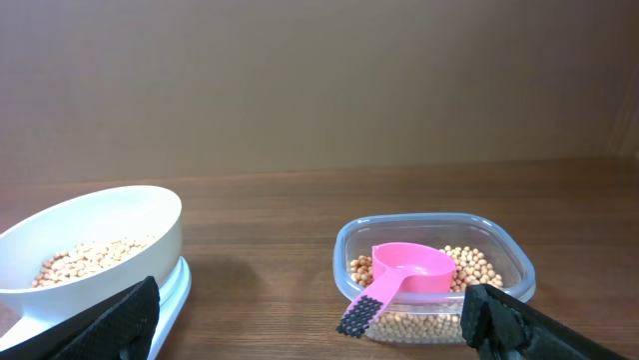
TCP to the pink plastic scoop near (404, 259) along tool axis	19.2 cm
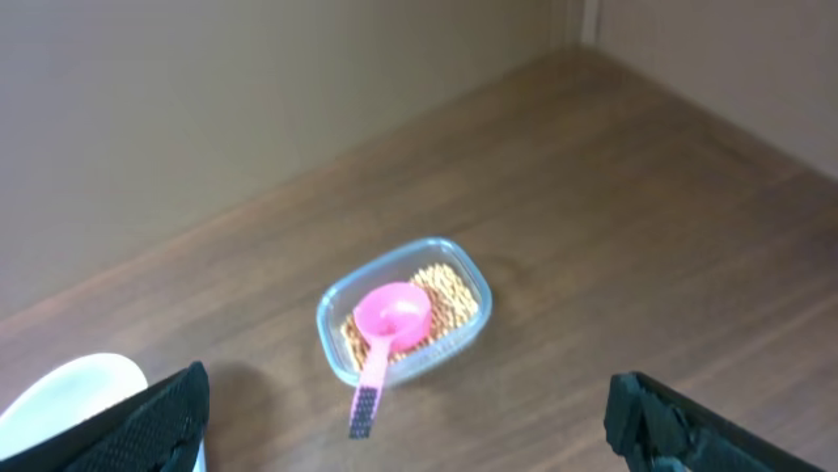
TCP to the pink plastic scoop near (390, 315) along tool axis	29.0 cm
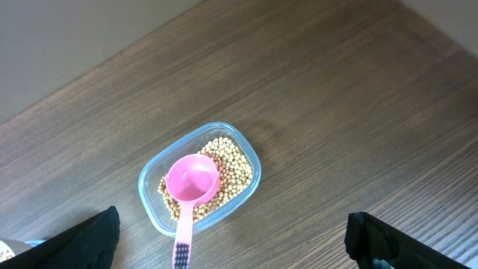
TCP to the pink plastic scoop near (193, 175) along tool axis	23.0 cm
